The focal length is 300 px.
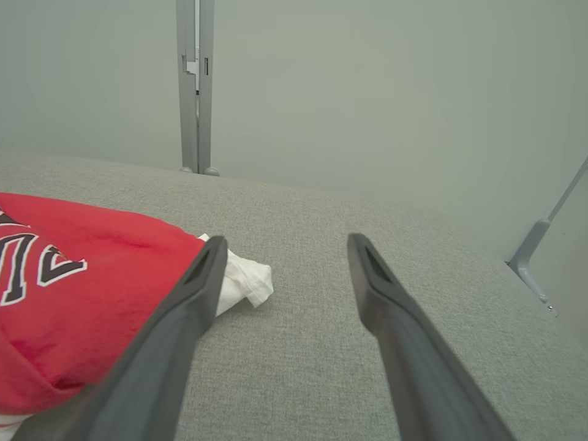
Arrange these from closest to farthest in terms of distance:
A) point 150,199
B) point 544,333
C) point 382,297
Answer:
point 382,297, point 544,333, point 150,199

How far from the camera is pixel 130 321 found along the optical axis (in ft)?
0.547

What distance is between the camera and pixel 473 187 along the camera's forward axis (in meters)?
0.836

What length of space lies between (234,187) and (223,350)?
0.271 m

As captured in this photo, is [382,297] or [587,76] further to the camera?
[587,76]

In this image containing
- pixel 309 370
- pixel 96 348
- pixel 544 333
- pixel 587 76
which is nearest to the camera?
pixel 96 348

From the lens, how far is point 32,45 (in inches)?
24.80

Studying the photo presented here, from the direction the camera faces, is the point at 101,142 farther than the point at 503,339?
Yes

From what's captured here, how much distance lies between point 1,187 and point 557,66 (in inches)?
41.35

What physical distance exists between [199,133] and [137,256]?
24.15 inches

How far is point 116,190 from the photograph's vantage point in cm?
36.8

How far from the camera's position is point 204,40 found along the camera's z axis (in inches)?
25.46

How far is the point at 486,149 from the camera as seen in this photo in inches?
30.82

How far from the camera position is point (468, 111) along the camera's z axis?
2.408ft

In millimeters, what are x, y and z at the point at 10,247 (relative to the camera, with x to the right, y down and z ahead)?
(-177, 17, 174)

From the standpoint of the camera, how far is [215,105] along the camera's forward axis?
0.720 m

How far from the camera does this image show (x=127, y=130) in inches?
29.00

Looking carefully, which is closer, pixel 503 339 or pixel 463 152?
pixel 503 339

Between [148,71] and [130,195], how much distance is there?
45.5cm

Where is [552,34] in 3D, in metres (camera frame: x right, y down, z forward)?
(0.557, -0.400, 0.651)

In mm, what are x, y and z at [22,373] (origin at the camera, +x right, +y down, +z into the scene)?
(-128, 73, 131)

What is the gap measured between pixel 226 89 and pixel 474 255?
609 mm

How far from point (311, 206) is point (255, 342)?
0.236 meters
